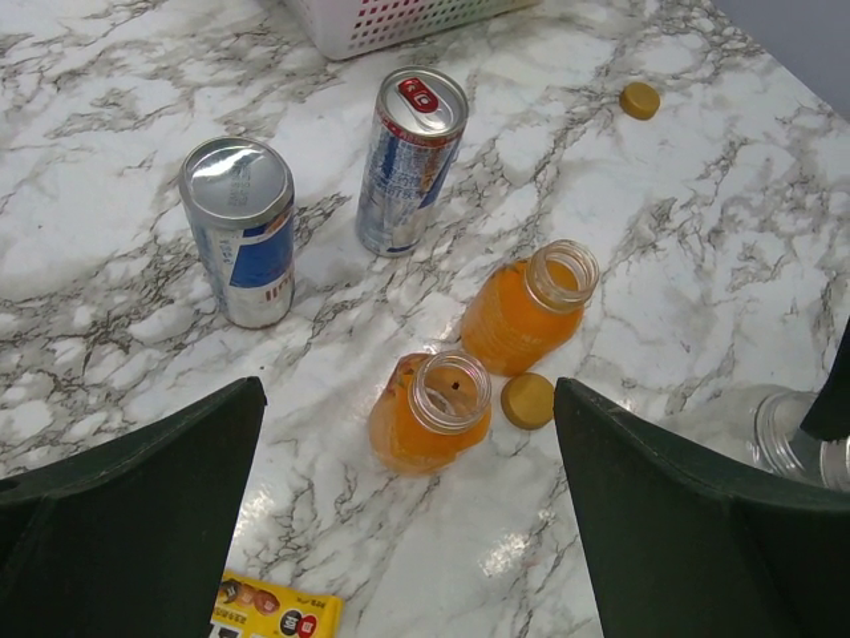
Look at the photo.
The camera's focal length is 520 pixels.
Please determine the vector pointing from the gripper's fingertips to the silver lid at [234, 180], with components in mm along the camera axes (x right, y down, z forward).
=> [-84, -86, 91]
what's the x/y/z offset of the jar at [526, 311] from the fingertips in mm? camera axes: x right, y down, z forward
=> [64, -27, 155]
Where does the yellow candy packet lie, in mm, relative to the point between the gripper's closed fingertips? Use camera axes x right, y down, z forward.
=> [-88, 134, 129]
